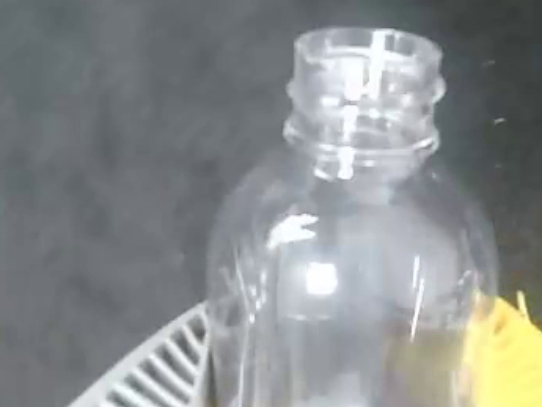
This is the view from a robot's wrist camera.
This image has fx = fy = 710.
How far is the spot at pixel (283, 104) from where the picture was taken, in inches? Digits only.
6.3

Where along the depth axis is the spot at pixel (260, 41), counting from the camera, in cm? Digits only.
15.5

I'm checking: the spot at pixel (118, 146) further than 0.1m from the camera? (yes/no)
Yes

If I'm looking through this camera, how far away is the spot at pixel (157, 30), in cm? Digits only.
15.6

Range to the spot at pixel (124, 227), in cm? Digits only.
17.6

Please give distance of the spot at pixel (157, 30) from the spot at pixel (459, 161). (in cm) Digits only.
7.2

